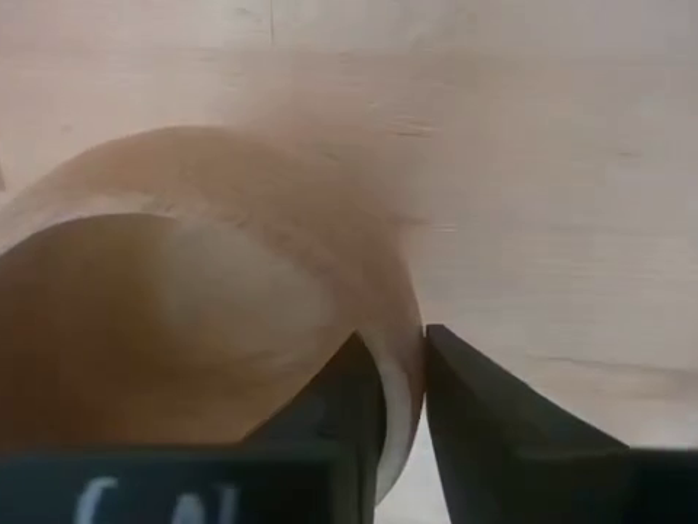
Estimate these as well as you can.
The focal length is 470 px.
Prompt: What distance is the shallow wooden cup seen at (173, 335) from the camera at?
Response: 13.1 cm from the camera.

Prompt: Let me know whether the surface at (105, 319) is farther from the camera than 25 cm.
Response: No.

Prompt: Roughly how far is the surface at (234, 130) from the surface at (620, 121) in the actual scene?
Response: About 11.5 cm apart.

Prompt: What's the range from the camera to the surface at (249, 358)?
Response: 13.4 cm from the camera.

Prompt: Say whether the surface at (234, 130) sits closer to the lens than the surface at (620, 121) does.
Response: No.

